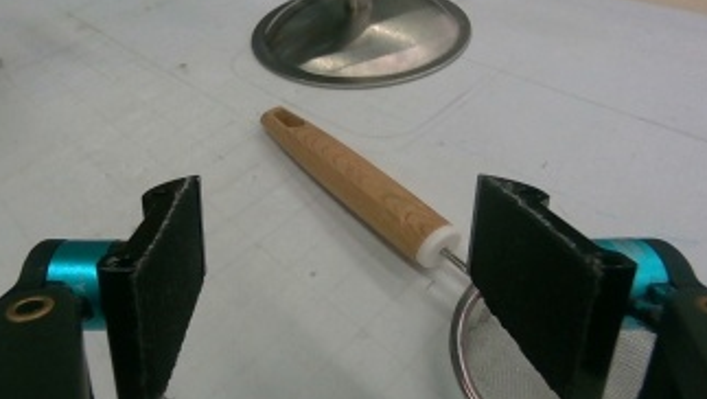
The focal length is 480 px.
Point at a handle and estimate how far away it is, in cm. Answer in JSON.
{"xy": [392, 211], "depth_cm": 18.2}
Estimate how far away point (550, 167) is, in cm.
21.5
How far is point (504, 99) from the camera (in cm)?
25.5
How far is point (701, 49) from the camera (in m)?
0.268
